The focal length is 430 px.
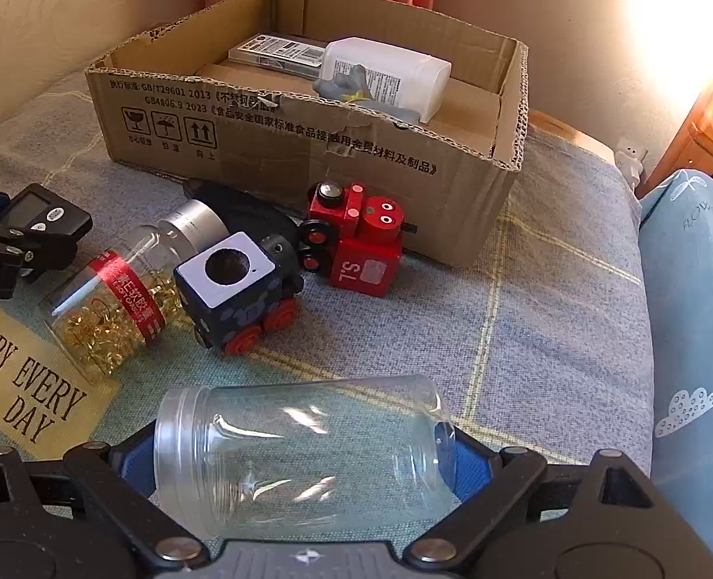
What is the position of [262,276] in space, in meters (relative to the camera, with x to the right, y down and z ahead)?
(-0.036, -0.005, 0.161)

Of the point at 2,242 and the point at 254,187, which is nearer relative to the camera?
the point at 2,242

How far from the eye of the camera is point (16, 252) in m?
0.121

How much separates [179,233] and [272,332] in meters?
0.063

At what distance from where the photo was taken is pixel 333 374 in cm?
19.5

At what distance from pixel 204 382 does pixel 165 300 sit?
4.1 centimetres

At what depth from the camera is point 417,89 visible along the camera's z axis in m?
0.269

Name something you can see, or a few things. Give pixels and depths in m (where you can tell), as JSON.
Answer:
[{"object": "red toy train", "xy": [356, 239], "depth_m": 0.197}, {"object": "black toy train car", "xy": [240, 291], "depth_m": 0.156}, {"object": "clear empty plastic jar", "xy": [304, 453]}, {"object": "capsule jar", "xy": [124, 297], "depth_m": 0.158}]

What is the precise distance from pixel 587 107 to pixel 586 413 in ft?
3.354

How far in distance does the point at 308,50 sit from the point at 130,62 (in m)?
0.163

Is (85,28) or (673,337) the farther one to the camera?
(673,337)

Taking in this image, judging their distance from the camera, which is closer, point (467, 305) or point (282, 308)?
point (282, 308)

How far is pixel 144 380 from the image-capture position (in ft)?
0.580

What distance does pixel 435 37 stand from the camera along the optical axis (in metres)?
0.354

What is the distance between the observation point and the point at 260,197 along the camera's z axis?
0.244 meters

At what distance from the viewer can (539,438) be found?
7.51 inches

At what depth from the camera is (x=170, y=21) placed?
0.471 m

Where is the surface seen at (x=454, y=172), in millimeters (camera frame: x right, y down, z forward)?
(46, -53, 190)
